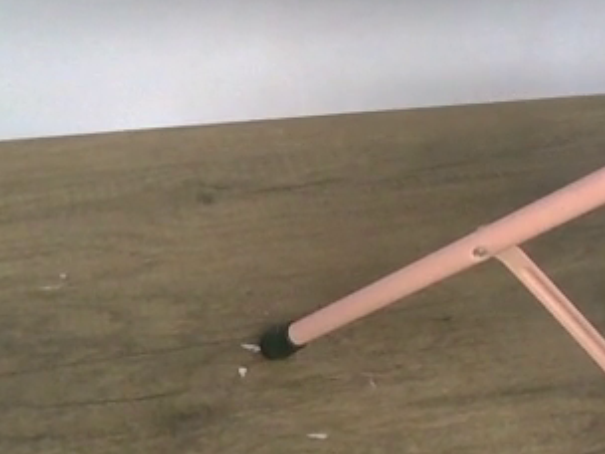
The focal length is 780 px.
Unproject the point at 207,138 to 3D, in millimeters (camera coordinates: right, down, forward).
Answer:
(-74, -67, 622)

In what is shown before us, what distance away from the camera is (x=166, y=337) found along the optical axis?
46.1 cm

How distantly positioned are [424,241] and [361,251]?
47 mm

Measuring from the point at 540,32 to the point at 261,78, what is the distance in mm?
236

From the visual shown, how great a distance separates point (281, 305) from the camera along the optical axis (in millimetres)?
489

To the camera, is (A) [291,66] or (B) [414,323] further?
(A) [291,66]

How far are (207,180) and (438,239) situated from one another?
0.173 m

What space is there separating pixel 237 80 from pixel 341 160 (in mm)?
101

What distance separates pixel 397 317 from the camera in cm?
48.9

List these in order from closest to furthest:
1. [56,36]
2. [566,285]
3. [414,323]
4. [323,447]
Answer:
[323,447] → [414,323] → [566,285] → [56,36]

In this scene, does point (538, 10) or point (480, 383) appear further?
point (538, 10)

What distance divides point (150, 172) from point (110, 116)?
65 mm

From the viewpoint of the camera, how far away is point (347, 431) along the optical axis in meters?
0.419

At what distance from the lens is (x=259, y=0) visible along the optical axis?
0.587 meters

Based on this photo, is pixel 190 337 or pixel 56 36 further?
pixel 56 36

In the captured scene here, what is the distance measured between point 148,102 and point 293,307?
0.223 metres

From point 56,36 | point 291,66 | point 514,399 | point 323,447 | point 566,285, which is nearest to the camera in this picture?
point 323,447

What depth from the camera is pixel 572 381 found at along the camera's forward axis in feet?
1.502

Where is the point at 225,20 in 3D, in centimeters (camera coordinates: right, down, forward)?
(-5.6, -14.8, 58.9)

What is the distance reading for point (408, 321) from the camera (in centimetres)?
48.6

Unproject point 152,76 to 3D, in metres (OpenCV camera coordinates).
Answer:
(-0.113, -0.111, 0.603)

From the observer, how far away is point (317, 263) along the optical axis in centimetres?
52.1

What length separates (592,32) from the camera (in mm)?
679
